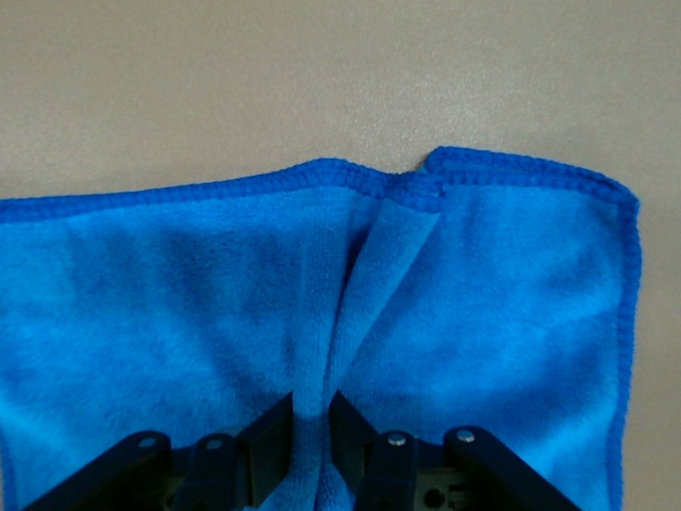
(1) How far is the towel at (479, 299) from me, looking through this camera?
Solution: About 6 in
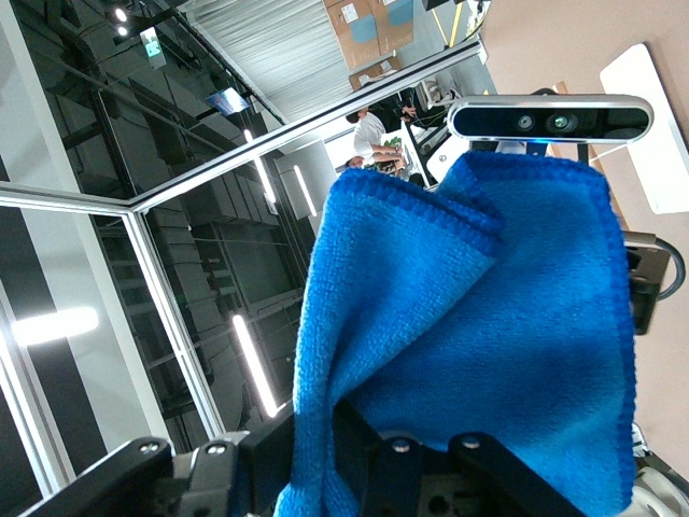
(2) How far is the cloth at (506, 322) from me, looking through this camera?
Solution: About 6 in
